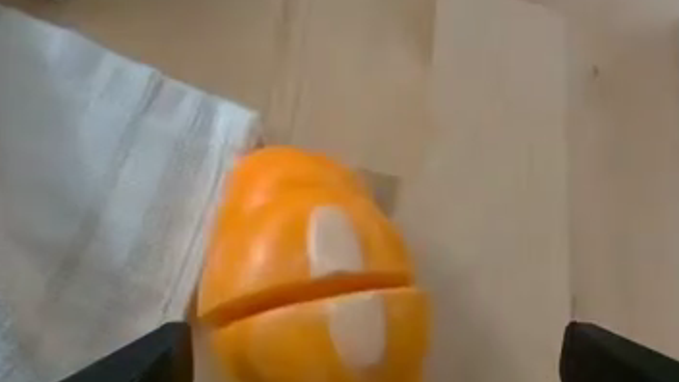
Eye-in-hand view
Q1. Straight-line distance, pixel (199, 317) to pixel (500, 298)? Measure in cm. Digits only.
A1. 7.8

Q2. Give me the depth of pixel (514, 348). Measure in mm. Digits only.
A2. 155

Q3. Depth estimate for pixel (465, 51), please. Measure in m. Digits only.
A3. 0.185

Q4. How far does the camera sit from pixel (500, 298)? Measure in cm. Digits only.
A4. 15.9

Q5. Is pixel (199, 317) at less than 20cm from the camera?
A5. yep

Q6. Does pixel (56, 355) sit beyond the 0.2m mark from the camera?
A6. nope

